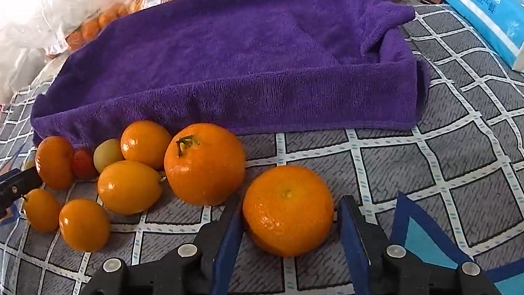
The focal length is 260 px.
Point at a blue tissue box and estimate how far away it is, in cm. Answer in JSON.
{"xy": [493, 10], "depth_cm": 17.4}
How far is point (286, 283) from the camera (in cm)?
10.0
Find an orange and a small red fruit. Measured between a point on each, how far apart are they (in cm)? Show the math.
Orange: pixel (287, 205), depth ≈ 10.0 cm
Small red fruit: pixel (82, 158), depth ≈ 14.1 cm
Offset across the image ≈ 14.9 cm
Depth offset = 14.1 - 10.0 = 4.1 cm
Distance = sqrt(offset across the image^2 + depth offset^2) = sqrt(14.9^2 + 4.1^2) = 15.5 cm
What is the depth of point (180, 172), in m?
0.112
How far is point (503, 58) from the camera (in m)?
0.178
